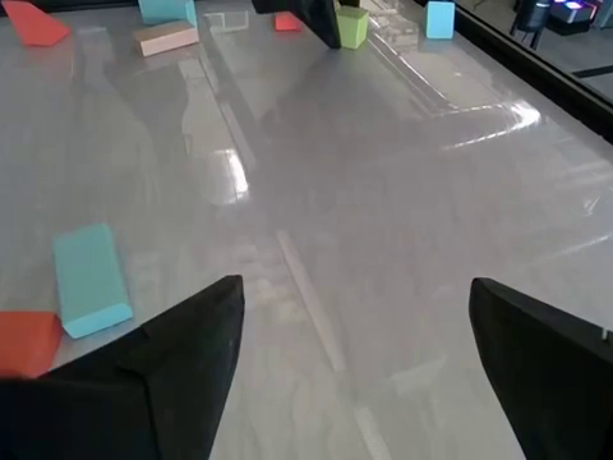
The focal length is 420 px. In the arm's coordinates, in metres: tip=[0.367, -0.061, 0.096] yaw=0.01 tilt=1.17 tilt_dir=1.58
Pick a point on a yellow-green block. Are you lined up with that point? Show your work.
Yellow-green block: pixel (355, 26)
Where the gripper would land if lowered straight down: (336, 439)
Offset right in the picture ≈ 0.030 m
Offset up in the picture ≈ 0.384 m
Picture right, in the arm's axes = (cos(yaw), sin(yaw)) = (cos(0.01), sin(0.01)) = (1.000, 0.010)
Picture up, in the arm's axes = (-sin(yaw), cos(yaw)) = (-0.010, 1.000)
Move = offset right × picture right + offset up × picture up = 0.030 × (1.000, 0.010) + 0.384 × (-0.010, 1.000) = (0.026, 0.384) m
New position = tip + move = (0.367, -0.061) + (0.026, 0.384) = (0.393, 0.323) m
Length of the move = √(0.026² + 0.384²) = 0.385 m
Lined up (within 0.02 m)? 0.385 ≥ 0.02, so no
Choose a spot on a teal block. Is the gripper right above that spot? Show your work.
Teal block: pixel (93, 299)
Where the gripper would land if lowered straight down: (336, 439)
Offset right in the picture ≈ -0.119 m
Offset up in the picture ≈ 0.057 m
Picture right, in the arm's axes = (cos(yaw), sin(yaw)) = (cos(0.01), sin(0.01)) = (1.000, 0.010)
Picture up, in the arm's axes = (-sin(yaw), cos(yaw)) = (-0.010, 1.000)
Move = offset right × picture right + offset up × picture up = -0.119 × (1.000, 0.010) + 0.057 × (-0.010, 1.000) = (-0.120, 0.056) m
New position = tip + move = (0.367, -0.061) + (-0.120, 0.056) = (0.247, -0.005) m
Length of the move = √((-0.120)² + 0.056²) = 0.132 m
Lined up (within 0.02 m)? 0.132 ≥ 0.02, so no
